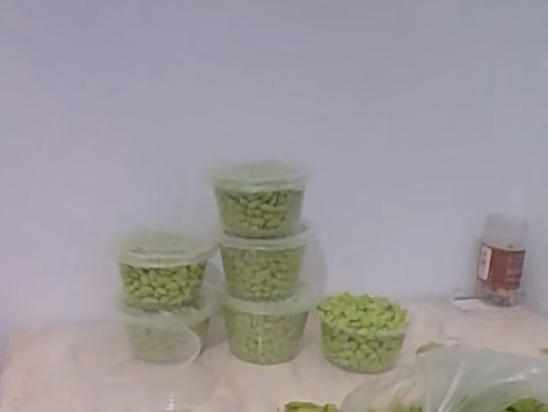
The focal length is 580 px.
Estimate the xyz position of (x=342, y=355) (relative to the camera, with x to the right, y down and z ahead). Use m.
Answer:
(0.076, 0.165, 0.647)

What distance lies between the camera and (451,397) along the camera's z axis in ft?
1.38

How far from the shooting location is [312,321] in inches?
29.67

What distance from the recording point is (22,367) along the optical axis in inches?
24.00

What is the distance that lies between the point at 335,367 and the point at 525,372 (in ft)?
0.92

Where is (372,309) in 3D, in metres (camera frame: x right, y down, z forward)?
(0.115, 0.120, 0.679)

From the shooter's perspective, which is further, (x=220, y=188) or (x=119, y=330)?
(x=119, y=330)

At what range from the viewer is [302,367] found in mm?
658

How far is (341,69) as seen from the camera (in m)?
0.32

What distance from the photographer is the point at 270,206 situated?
593 mm

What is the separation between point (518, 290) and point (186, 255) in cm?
51.9

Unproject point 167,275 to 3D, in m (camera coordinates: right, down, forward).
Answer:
(-0.110, 0.072, 0.603)

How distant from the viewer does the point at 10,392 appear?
22.20 inches

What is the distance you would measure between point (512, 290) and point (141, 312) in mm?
556

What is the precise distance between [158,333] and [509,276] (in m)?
0.53

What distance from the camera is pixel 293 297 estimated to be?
2.124ft

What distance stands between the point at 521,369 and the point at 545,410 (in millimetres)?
115

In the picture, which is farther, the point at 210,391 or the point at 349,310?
the point at 349,310

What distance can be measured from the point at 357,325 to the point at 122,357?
259 mm

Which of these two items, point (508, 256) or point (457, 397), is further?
point (508, 256)

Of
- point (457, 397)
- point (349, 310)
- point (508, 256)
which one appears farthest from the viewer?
point (508, 256)

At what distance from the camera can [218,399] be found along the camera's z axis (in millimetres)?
584

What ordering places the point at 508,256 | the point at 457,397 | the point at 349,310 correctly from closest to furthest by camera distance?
the point at 457,397
the point at 349,310
the point at 508,256
